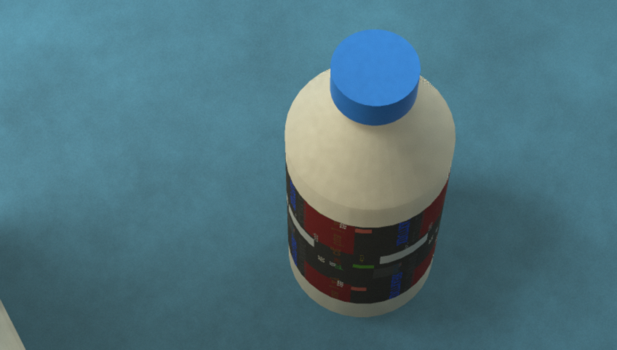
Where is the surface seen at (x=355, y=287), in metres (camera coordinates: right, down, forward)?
(0.019, 0.045, 0.540)

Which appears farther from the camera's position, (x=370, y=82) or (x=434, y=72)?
(x=434, y=72)

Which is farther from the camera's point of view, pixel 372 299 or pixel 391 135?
pixel 372 299

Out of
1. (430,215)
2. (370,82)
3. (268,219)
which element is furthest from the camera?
(268,219)

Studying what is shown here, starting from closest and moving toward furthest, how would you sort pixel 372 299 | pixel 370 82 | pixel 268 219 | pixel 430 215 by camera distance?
pixel 370 82 < pixel 430 215 < pixel 372 299 < pixel 268 219

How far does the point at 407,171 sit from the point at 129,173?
17.0 cm

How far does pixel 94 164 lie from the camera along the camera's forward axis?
0.602 meters

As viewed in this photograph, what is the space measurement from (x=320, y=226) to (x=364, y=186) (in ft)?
0.121

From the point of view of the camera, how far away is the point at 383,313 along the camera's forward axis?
1.862 feet

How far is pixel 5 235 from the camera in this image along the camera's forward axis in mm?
586

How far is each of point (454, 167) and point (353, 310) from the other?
0.277ft

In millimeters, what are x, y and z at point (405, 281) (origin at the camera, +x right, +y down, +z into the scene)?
(39, 43, 546)

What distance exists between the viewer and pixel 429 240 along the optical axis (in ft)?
1.738

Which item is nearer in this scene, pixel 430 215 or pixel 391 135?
pixel 391 135

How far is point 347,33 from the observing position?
633 mm

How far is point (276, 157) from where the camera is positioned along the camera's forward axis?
60.3 cm

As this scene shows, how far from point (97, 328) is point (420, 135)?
0.176 metres

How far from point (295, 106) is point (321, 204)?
37mm

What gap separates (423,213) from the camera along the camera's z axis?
49.6cm

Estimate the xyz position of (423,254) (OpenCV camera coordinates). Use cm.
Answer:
(4.6, 3.1, 53.7)

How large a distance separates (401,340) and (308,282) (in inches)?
1.80

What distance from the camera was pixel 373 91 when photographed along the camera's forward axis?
1.469 feet

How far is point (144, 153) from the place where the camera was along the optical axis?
0.604 meters
